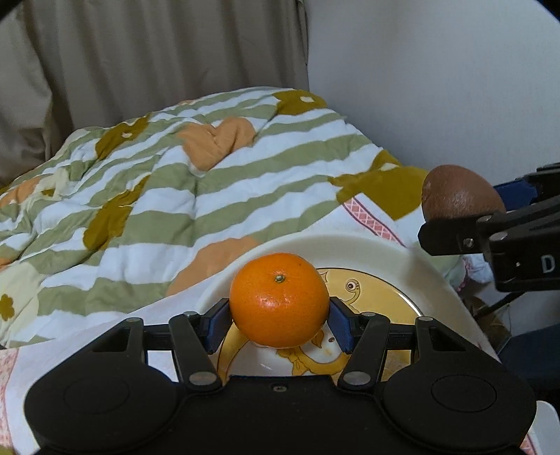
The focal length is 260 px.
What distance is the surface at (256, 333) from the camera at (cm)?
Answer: 13.0cm
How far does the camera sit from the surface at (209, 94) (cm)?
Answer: 103.8cm
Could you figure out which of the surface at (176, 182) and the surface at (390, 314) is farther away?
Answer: The surface at (176, 182)
